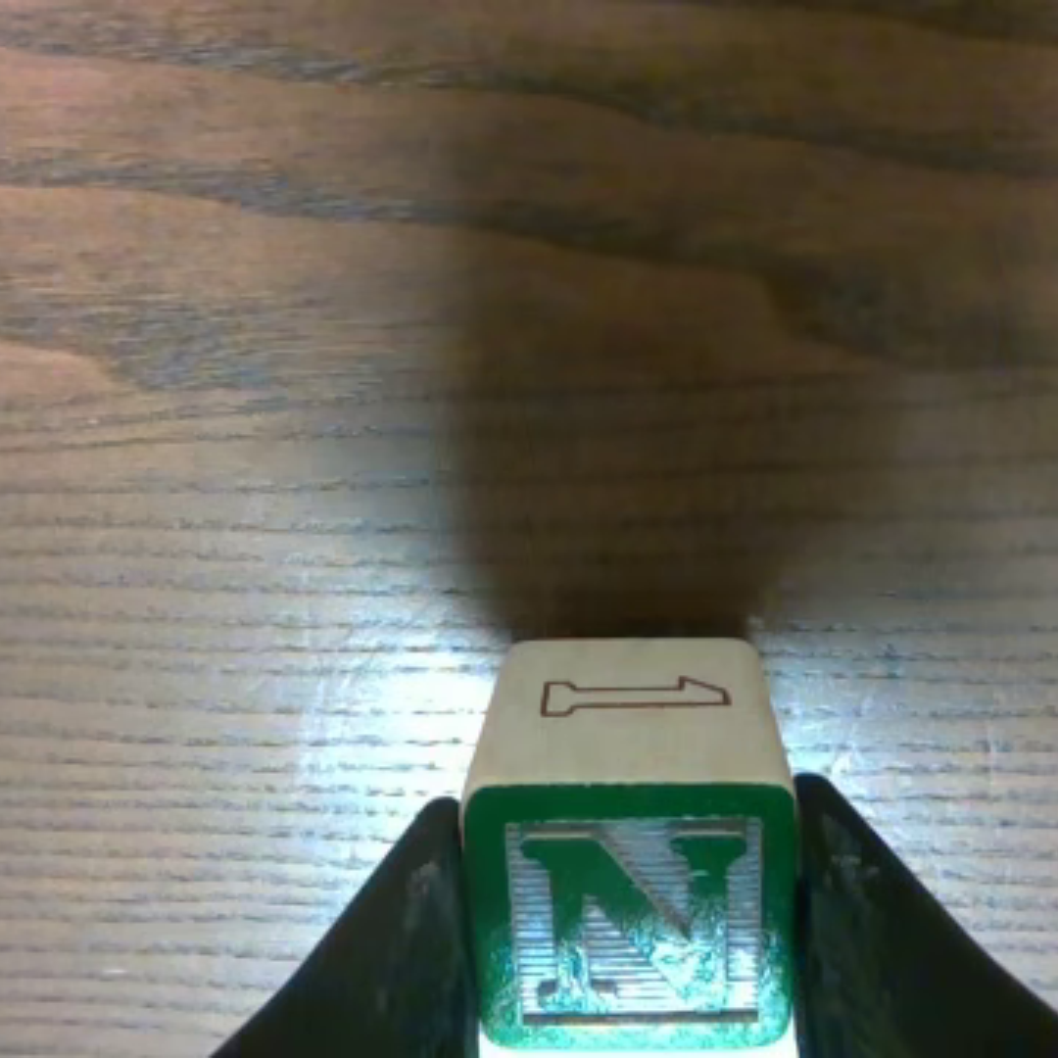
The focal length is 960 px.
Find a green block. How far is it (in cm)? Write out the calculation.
Pixel: (627, 877)
Edges: (474, 916), (792, 916)
Size in the image = 792 − 474 = 318 px
Physical size ≈ 2.8 cm
Depth = focal length × physical size ÷ size in the image = 960 × 2.8 ÷ 318 = 8.5 cm
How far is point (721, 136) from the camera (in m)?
0.10
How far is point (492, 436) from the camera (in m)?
0.11
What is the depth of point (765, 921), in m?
0.08
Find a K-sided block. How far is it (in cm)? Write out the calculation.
Pixel: (627, 809)
Edges: (465, 844), (794, 844)
Size in the image = 794 − 465 = 329 px
Physical size ≈ 2.8 cm
Depth = focal length × physical size ÷ size in the image = 960 × 2.8 ÷ 329 = 8.2 cm
